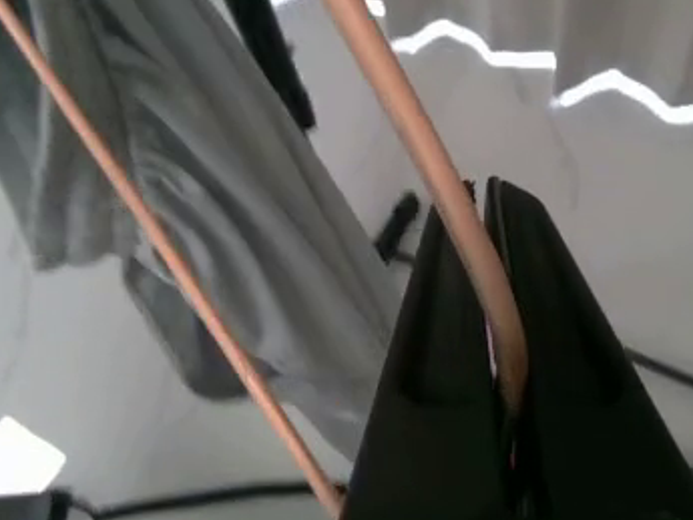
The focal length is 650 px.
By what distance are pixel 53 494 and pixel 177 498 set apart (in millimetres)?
214

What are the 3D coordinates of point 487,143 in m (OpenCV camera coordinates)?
(0.305, -0.248, 1.350)

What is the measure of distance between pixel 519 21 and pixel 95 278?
1.037 m

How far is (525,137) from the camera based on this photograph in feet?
4.377

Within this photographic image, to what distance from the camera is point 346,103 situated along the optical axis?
4.859 ft

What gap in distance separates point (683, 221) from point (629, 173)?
14.6 cm

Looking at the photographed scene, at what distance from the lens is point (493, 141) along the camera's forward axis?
1349mm

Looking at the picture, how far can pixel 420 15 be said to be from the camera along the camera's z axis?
1.458 meters

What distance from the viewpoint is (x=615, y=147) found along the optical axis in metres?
1.276

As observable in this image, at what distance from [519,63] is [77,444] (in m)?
1.177

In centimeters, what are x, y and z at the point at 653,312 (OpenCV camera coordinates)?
(55.8, 9.7, 111.2)

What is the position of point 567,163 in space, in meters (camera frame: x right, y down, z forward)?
(0.461, -0.198, 1.285)

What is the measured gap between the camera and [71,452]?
1.235 meters

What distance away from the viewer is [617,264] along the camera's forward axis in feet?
3.832

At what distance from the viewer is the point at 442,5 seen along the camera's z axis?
56.20 inches

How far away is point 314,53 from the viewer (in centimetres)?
157.3
